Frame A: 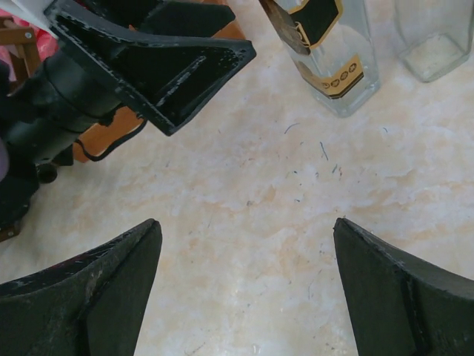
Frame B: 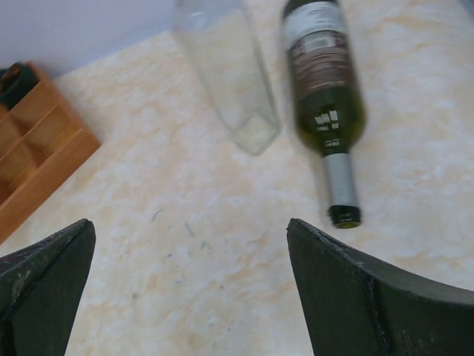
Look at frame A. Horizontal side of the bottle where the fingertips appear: left
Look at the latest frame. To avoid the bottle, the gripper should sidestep left.
